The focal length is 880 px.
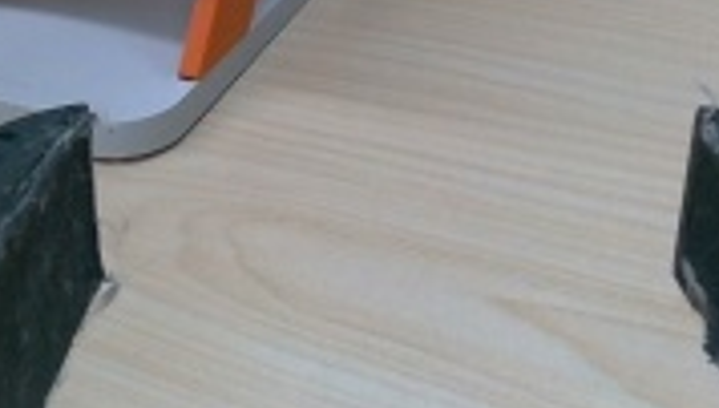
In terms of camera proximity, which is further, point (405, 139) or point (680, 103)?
point (680, 103)

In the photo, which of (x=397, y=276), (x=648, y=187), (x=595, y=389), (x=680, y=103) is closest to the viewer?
(x=595, y=389)

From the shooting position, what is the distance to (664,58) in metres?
0.32

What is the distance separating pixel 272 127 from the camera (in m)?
0.27

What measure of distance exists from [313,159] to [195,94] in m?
0.04

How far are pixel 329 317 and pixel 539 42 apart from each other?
158 millimetres

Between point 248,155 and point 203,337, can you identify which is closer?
point 203,337

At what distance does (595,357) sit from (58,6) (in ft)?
0.70

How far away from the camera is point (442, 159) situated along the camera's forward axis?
0.26 metres

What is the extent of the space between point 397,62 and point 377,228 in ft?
0.29

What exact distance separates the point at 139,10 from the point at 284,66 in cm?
5.6

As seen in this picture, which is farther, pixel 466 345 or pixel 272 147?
pixel 272 147

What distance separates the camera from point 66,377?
7.57 inches

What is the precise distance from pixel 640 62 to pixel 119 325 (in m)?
0.21

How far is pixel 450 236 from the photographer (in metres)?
0.23

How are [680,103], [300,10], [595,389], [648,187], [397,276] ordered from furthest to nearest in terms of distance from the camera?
[300,10]
[680,103]
[648,187]
[397,276]
[595,389]

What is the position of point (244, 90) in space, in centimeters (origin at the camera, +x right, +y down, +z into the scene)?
(-3.8, -3.7, 28.5)

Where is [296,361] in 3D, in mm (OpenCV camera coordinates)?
(-14, 34, 200)

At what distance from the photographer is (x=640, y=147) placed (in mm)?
272

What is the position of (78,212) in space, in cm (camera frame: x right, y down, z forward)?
(-2.9, 0.1, 9.0)

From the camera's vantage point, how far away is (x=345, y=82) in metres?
0.29

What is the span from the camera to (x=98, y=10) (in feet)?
0.99

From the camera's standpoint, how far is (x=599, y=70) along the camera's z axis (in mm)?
308
